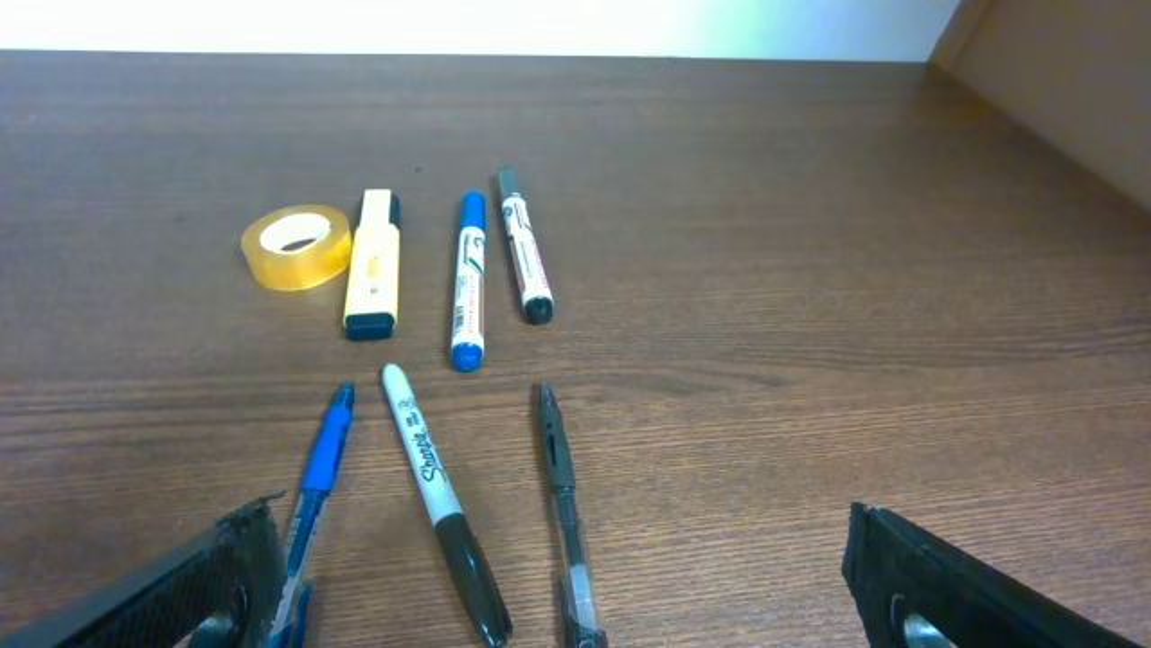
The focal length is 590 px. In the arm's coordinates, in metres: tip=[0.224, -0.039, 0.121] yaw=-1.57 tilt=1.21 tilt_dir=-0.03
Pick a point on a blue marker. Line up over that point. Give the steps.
Blue marker: at (326, 459)
Spot straight below the gripper: below the picture
Offset right in the picture ≈ -0.092 m
Offset up in the picture ≈ 0.086 m
Picture right, in the arm's axes = (cos(yaw), sin(yaw)) = (cos(-1.57), sin(-1.57)) = (0.001, -1.000)
Picture up, in the arm's axes = (-sin(yaw), cos(yaw)) = (1.000, 0.001)
Move = offset right · picture right + offset up · picture up = -0.092 · (0.001, -1.000) + 0.086 · (1.000, 0.001) = (0.086, 0.092) m
New position = tip + move = (0.224, -0.039) + (0.086, 0.092) = (0.310, 0.053) m
Distance to move = √(0.086² + 0.092²) = 0.126 m
Already lined up (within 0.02 m)? 0.126 ≥ 0.02, so no
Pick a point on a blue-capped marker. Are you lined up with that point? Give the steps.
Blue-capped marker: at (470, 261)
Spot straight below the gripper: below the picture
Offset right in the picture ≈ -0.049 m
Offset up in the picture ≈ 0.210 m
Picture right, in the arm's axes = (cos(yaw), sin(yaw)) = (cos(-1.57), sin(-1.57)) = (0.001, -1.000)
Picture up, in the arm's axes = (-sin(yaw), cos(yaw)) = (1.000, 0.001)
Move = offset right · picture right + offset up · picture up = -0.049 · (0.001, -1.000) + 0.210 · (1.000, 0.001) = (0.210, 0.049) m
New position = tip + move = (0.224, -0.039) + (0.210, 0.049) = (0.434, 0.010) m
Distance to move = √(0.210² + 0.049²) = 0.216 m
Lined up (within 0.02 m)? 0.216 ≥ 0.02, so no
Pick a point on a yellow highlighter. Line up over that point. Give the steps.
Yellow highlighter: at (373, 272)
Spot straight below the gripper: below the picture
Offset right in the picture ≈ -0.098 m
Offset up in the picture ≈ 0.194 m
Picture right, in the arm's axes = (cos(yaw), sin(yaw)) = (cos(-1.57), sin(-1.57)) = (0.001, -1.000)
Picture up, in the arm's axes = (-sin(yaw), cos(yaw)) = (1.000, 0.001)
Move = offset right · picture right + offset up · picture up = -0.098 · (0.001, -1.000) + 0.194 · (1.000, 0.001) = (0.194, 0.098) m
New position = tip + move = (0.224, -0.039) + (0.194, 0.098) = (0.418, 0.059) m
Distance to move = √(0.194² + 0.098²) = 0.217 m
Already lined up (within 0.02 m)? 0.217 ≥ 0.02, so no
